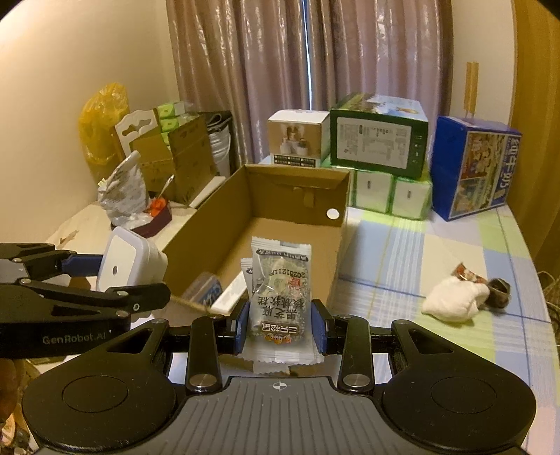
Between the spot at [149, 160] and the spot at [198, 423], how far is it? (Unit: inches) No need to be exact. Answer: 52 inches.
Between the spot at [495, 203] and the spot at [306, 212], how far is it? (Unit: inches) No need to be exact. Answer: 21 inches.
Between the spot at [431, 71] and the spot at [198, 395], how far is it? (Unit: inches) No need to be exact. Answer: 63 inches.
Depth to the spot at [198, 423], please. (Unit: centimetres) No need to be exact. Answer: 4 centimetres.
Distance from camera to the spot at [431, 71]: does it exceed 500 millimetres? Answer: Yep.
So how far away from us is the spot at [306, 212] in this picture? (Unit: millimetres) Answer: 529 millimetres.
